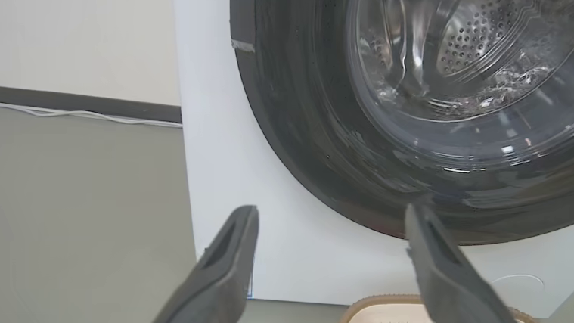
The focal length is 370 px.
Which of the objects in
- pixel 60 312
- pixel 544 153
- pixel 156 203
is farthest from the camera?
pixel 156 203

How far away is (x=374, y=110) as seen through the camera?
0.422 m

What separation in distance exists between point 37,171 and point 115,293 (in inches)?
14.70

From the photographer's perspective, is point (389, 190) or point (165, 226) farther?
point (165, 226)

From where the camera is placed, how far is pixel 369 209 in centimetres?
45.5

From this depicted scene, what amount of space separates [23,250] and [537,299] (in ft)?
2.911

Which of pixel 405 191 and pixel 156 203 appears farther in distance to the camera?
pixel 156 203

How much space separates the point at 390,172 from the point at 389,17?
176 millimetres

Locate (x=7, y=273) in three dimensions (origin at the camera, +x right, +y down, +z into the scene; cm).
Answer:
(-44.3, 18.0, 62.9)

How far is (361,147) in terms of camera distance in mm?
431

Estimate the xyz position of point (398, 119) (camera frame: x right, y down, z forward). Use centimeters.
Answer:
(13.3, -5.1, 43.2)

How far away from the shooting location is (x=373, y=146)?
435mm

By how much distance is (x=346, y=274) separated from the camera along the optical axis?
570 millimetres

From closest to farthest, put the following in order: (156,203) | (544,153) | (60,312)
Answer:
(544,153), (60,312), (156,203)

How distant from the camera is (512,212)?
42.8 cm

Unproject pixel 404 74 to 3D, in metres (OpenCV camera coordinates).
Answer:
(0.133, -0.099, 0.414)

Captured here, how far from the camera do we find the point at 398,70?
41.1 centimetres

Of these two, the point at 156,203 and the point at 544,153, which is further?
the point at 156,203

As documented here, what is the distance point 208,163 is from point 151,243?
1.088 feet

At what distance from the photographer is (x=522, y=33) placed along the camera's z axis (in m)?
0.395

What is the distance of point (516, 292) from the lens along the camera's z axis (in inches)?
22.12

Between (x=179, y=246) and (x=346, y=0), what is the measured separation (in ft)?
1.762

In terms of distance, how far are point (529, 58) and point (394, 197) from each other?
230 millimetres
